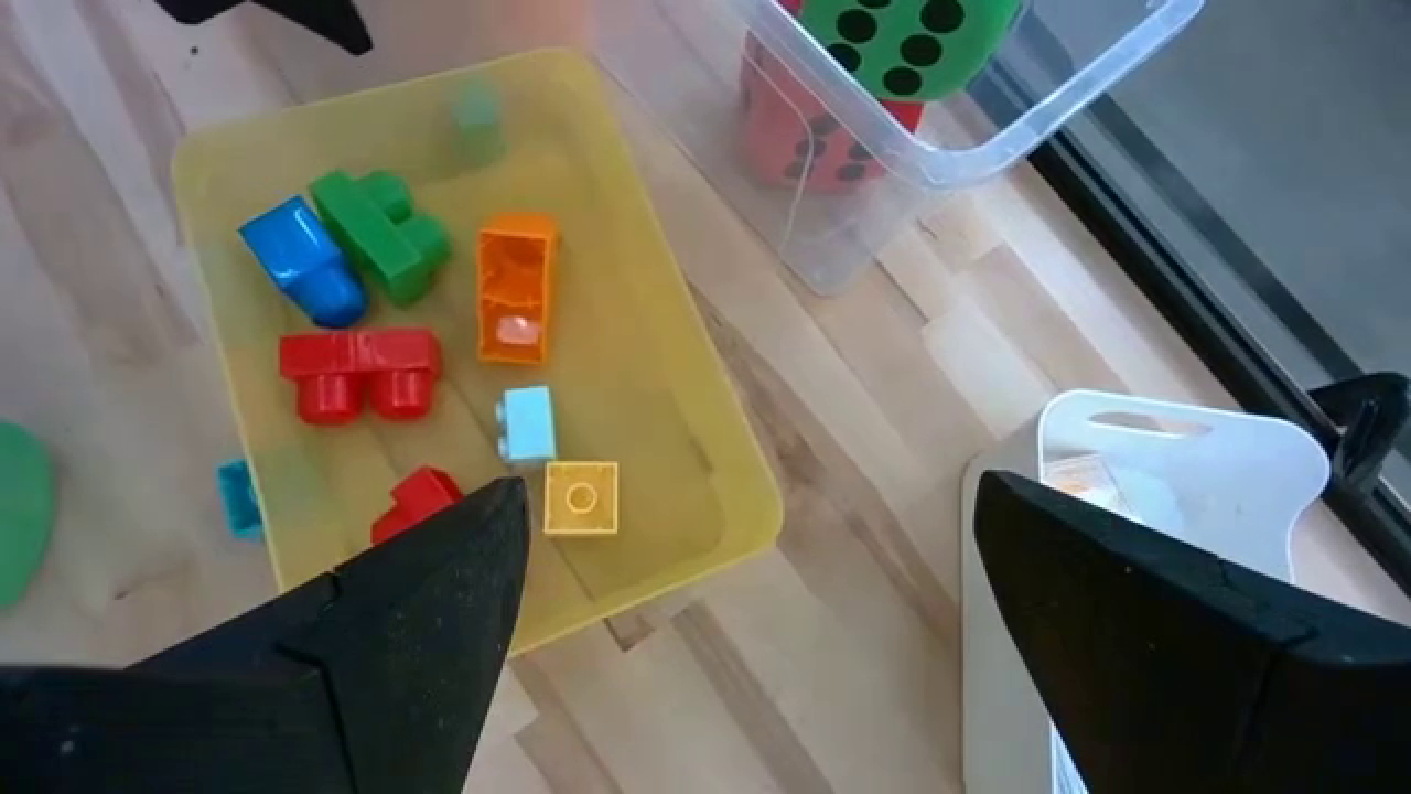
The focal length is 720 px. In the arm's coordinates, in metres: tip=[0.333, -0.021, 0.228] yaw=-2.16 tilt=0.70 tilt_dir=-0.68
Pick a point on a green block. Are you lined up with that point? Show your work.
Green block: pixel (393, 241)
Spot straight below the gripper: (684, 601)
Offset right in the picture ≈ -0.140 m
Offset up in the picture ≈ 0.159 m
Picture right, in the arm's axes = (cos(yaw), sin(yaw)) = (cos(-2.16), sin(-2.16)) = (-0.556, -0.831)
Picture up, in the arm's axes = (-sin(yaw), cos(yaw)) = (0.831, -0.556)
Move = offset right × picture right + offset up × picture up = -0.140 × (-0.556, -0.831) + 0.159 × (0.831, -0.556) = (0.210, 0.028) m
Goal = tip + move = (0.333, -0.021) + (0.210, 0.028) = (0.543, 0.007) m
Distance to move = √(0.210² + 0.028²) = 0.212 m
Lined up (within 0.02 m)? 0.212 ≥ 0.02, so no
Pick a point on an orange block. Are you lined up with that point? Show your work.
Orange block: pixel (516, 245)
Spot straight below the gripper: (684, 601)
Offset right in the picture ≈ -0.079 m
Offset up in the picture ≈ 0.151 m
Picture right, in the arm's axes = (cos(yaw), sin(yaw)) = (cos(-2.16), sin(-2.16)) = (-0.556, -0.831)
Picture up, in the arm's axes = (-sin(yaw), cos(yaw)) = (0.831, -0.556)
Move = offset right × picture right + offset up × picture up = -0.079 × (-0.556, -0.831) + 0.151 × (0.831, -0.556) = (0.169, -0.018) m
Goal = tip + move = (0.333, -0.021) + (0.169, -0.018) = (0.502, -0.039) m
Distance to move = √(0.169² + (-0.018)²) = 0.170 m
Lined up (within 0.02 m)? 0.170 ≥ 0.02, so no
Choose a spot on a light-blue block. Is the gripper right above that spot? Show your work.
Light-blue block: pixel (525, 409)
Spot straight below the gripper: (684, 601)
Offset right in the picture ≈ -0.072 m
Offset up in the picture ≈ 0.079 m
Picture right, in the arm's axes = (cos(yaw), sin(yaw)) = (cos(-2.16), sin(-2.16)) = (-0.556, -0.831)
Picture up, in the arm's axes = (-sin(yaw), cos(yaw)) = (0.831, -0.556)
Move = offset right × picture right + offset up × picture up = -0.072 × (-0.556, -0.831) + 0.079 × (0.831, -0.556) = (0.106, 0.016) m
Goal = tip + move = (0.333, -0.021) + (0.106, 0.016) = (0.439, -0.005) m
Distance to move = √(0.106² + 0.016²) = 0.107 m
Lined up (within 0.02 m)? 0.107 ≥ 0.02, so no
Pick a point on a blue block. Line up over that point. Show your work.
Blue block: pixel (292, 243)
Spot straight below the gripper: (684, 601)
Offset right in the picture ≈ -0.176 m
Offset up in the picture ≈ 0.147 m
Picture right, in the arm's axes = (cos(yaw), sin(yaw)) = (cos(-2.16), sin(-2.16)) = (-0.556, -0.831)
Picture up, in the arm's axes = (-sin(yaw), cos(yaw)) = (0.831, -0.556)
Move = offset right × picture right + offset up × picture up = -0.176 × (-0.556, -0.831) + 0.147 × (0.831, -0.556) = (0.220, 0.065) m
Goal = tip + move = (0.333, -0.021) + (0.220, 0.065) = (0.553, 0.044) m
Distance to move = √(0.220² + 0.065²) = 0.229 m
Lined up before moving (within 0.02 m)? 0.229 ≥ 0.02, so no
